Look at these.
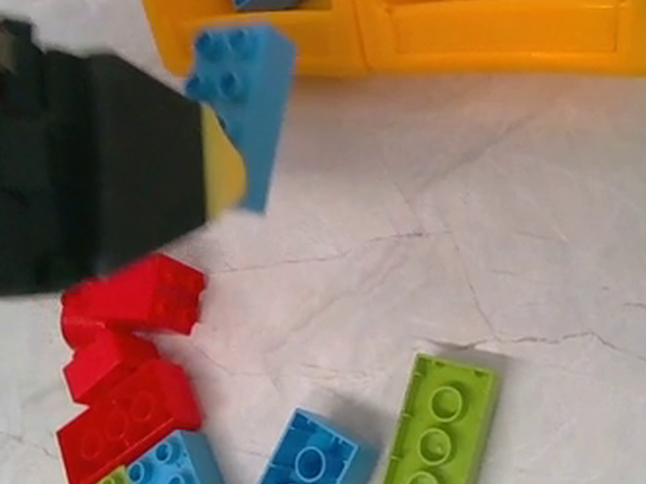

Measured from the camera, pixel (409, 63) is 0.32 m away.
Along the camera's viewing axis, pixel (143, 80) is 0.21 m out.
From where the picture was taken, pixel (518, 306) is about 0.29 m away.
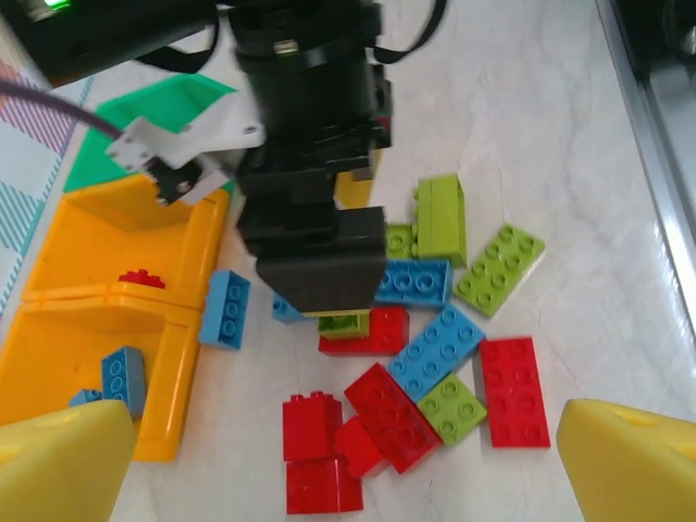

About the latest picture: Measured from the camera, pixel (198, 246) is 0.39 m away.
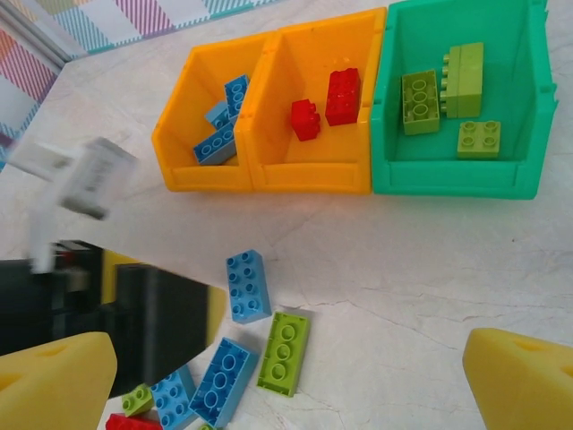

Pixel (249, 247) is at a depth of 0.37 m.
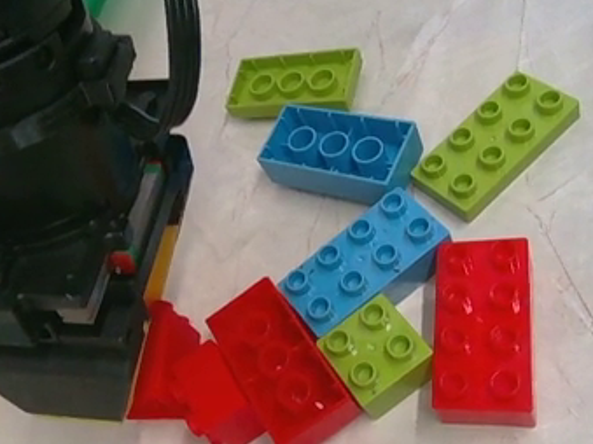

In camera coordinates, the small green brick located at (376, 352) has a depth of 0.25 m.
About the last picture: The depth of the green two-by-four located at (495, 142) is 0.29 m.
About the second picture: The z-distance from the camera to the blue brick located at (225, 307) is 0.36 m.
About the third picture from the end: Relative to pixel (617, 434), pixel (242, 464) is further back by 0.25 m.
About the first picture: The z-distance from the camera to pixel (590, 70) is 0.28 m.
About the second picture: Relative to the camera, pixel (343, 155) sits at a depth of 0.18 m.
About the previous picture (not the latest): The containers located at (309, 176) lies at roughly 0.33 m from the camera.
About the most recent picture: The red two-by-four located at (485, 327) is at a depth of 0.24 m.
